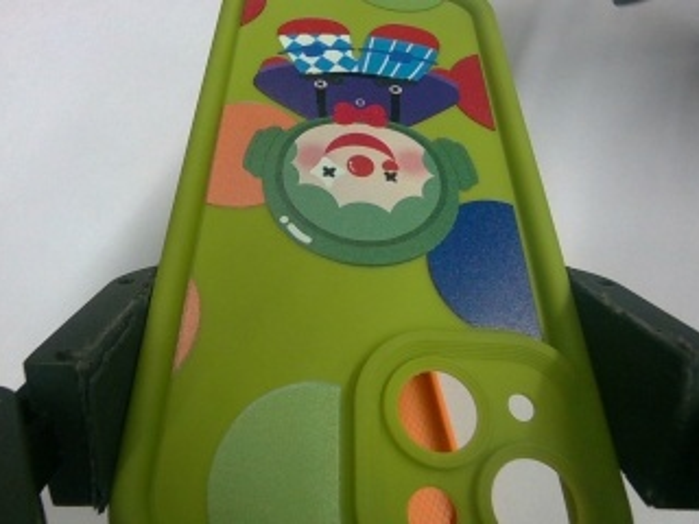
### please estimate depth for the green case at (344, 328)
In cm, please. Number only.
7.4

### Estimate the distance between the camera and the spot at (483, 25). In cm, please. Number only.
12.0

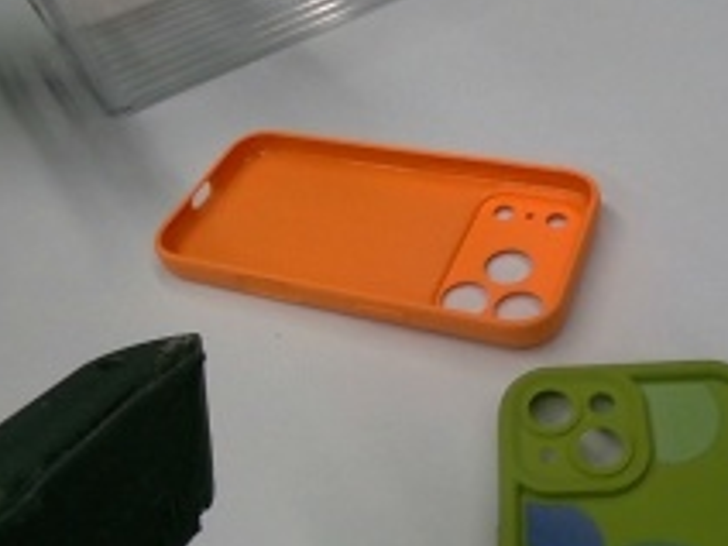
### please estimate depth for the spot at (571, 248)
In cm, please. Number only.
25.3

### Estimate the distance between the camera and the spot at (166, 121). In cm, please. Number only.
35.9

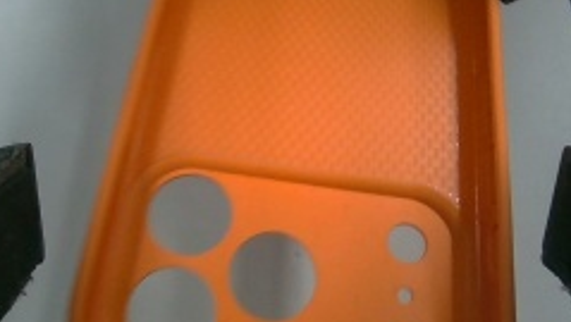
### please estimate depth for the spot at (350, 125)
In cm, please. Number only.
11.4

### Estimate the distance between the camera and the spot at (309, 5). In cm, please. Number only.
12.4

